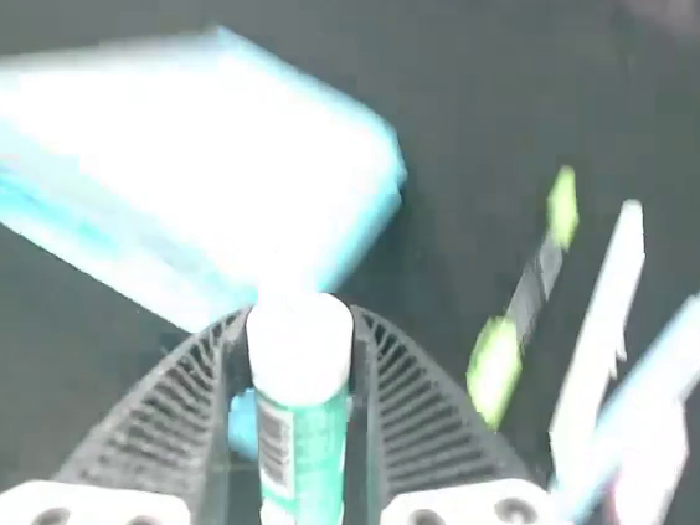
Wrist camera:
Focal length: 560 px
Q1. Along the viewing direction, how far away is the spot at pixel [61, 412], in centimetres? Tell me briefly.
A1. 27.5 cm, roughly.

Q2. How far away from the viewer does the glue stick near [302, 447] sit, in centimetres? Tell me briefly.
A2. Somewhere near 13.2 cm.

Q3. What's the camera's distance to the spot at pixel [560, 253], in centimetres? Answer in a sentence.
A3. I'd say 32.2 cm.

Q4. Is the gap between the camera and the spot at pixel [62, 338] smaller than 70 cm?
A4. yes

